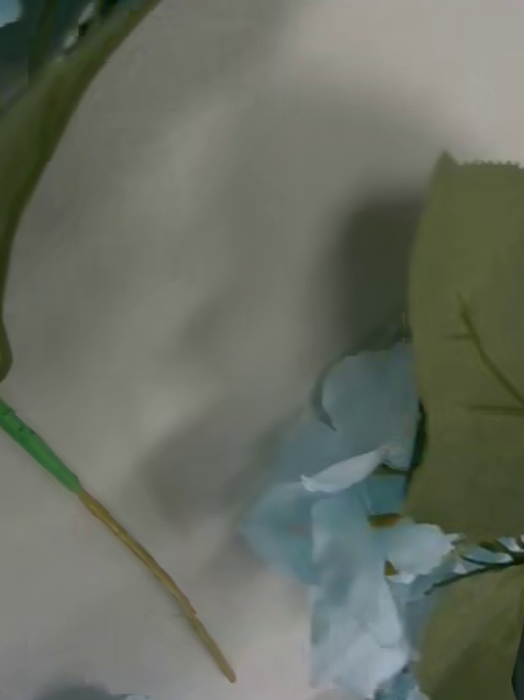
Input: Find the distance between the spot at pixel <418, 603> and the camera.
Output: 19.3 cm.
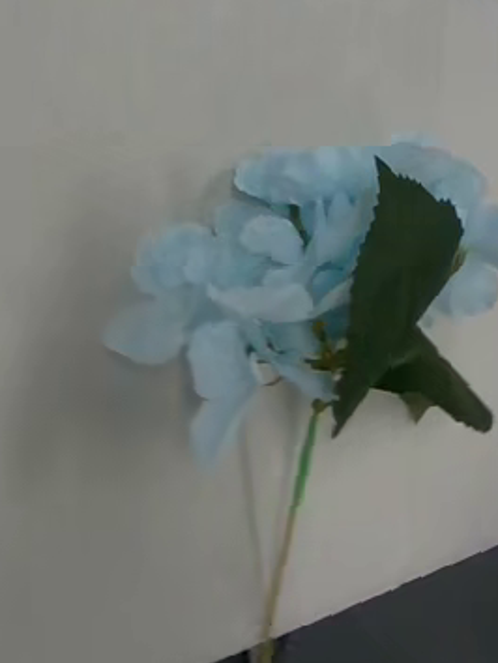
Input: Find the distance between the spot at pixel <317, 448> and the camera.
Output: 36.5 cm.
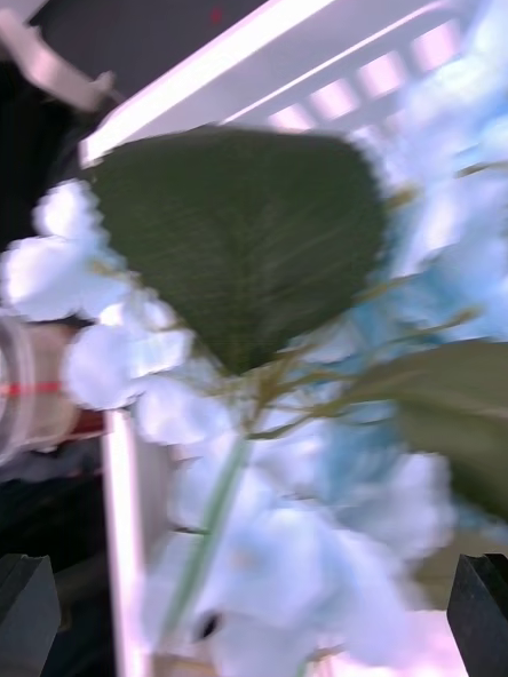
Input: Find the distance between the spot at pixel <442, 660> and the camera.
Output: 23.6 cm.
